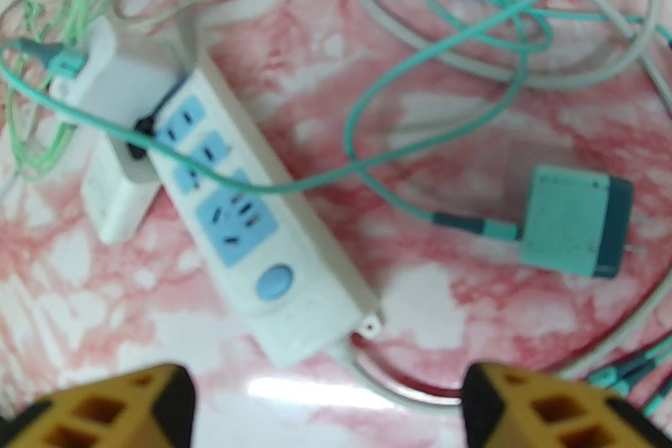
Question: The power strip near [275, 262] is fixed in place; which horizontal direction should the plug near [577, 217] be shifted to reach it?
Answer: left

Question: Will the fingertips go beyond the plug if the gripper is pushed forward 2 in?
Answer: No

